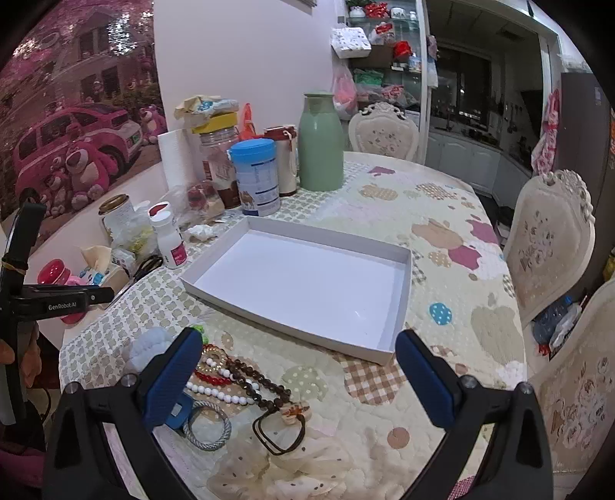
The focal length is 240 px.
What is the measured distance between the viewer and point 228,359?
26.4 centimetres

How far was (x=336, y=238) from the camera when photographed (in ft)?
1.403

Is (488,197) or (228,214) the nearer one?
(228,214)

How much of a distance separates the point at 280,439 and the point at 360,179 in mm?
719

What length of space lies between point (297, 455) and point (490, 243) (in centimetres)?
57.0

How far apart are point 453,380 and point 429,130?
11.305ft

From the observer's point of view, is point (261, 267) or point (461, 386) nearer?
point (461, 386)

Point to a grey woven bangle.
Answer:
[210,425]

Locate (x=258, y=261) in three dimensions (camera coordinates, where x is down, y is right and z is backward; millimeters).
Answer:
(-3, -68, -419)

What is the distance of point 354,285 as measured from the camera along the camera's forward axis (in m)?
0.359

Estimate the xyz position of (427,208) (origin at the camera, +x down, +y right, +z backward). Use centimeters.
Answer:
(-14.6, 34.9, -54.8)

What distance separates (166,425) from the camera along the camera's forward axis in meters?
0.200

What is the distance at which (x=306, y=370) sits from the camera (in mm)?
261

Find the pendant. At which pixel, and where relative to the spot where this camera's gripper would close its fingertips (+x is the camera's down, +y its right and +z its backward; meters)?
(294, 410), offset (0.114, -0.003, -0.078)

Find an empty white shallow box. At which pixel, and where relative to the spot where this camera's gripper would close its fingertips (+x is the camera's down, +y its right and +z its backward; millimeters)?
(308, 281), offset (-7, 17, -243)

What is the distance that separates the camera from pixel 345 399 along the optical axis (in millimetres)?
228

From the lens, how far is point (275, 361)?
27.3 centimetres

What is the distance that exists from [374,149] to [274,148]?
46.51 inches

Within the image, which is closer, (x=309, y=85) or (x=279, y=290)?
(x=279, y=290)

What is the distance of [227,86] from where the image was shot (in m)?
0.599
